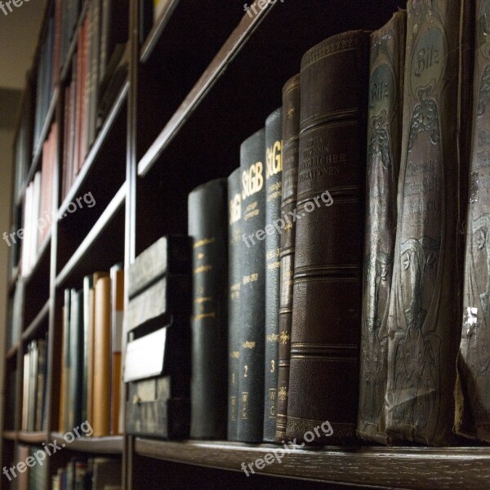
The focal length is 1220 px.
* **sensor-to-embossed book cover @ (379, 216) distance (inches):** 29.8
* **sensor-to-surface at (459, 56) distance (inches):** 27.8
* **the dark green book spine @ (271, 272) range from camera (inches):** 34.9
* **the surface at (345, 380) depth from viewpoint (inches):** 30.3
* **direct distance the embossed book cover @ (379, 216)–the dark green book spine @ (271, 272) (inches):** 6.0
